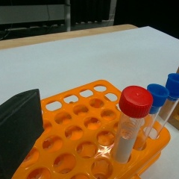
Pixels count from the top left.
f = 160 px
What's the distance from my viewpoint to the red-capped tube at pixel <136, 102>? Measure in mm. Maybe 96mm.
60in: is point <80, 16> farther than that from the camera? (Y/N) Y
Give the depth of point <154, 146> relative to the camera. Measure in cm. Roughly 15.3cm.
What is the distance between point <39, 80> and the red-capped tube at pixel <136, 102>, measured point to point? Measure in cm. ~24.0cm
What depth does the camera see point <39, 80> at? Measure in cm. About 30.4cm from the camera.
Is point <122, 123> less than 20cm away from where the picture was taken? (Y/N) Y
